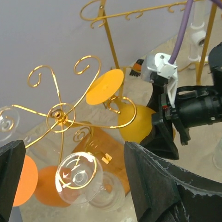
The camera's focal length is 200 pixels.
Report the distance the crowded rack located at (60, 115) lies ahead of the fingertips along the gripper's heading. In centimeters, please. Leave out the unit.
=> 15.7
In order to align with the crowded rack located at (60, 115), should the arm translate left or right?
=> left
